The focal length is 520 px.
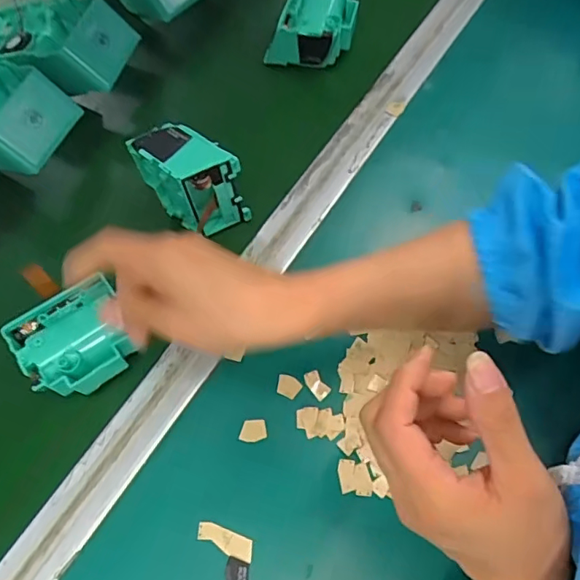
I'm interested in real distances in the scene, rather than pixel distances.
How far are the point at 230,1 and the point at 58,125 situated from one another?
0.738 feet

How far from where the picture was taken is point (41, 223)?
1.443 ft

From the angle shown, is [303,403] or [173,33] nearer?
[303,403]

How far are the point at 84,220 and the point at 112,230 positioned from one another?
158 millimetres

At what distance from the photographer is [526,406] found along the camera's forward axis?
33.8 centimetres

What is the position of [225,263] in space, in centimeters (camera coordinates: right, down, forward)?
(-3.5, -1.4, 28.9)

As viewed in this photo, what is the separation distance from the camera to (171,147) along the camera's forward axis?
1.226 ft

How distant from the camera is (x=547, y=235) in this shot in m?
0.27

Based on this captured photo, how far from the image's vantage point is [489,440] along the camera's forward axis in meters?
0.21

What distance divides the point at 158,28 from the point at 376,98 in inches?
8.99

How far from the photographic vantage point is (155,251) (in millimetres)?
284

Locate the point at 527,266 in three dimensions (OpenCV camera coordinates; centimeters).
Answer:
(13.0, -1.3, 27.7)

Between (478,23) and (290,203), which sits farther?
(478,23)

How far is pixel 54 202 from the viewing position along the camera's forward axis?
0.45m

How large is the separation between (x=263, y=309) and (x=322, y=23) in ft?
1.04

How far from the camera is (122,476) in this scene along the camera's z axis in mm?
333

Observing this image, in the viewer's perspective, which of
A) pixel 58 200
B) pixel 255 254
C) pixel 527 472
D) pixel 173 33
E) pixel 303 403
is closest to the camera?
pixel 527 472

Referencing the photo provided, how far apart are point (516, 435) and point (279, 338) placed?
131 millimetres

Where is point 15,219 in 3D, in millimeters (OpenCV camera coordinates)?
(-221, -56, 439)

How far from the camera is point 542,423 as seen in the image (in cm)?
33.2

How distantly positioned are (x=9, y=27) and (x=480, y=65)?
0.45 m

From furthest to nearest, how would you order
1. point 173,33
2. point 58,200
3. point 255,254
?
point 173,33 → point 58,200 → point 255,254
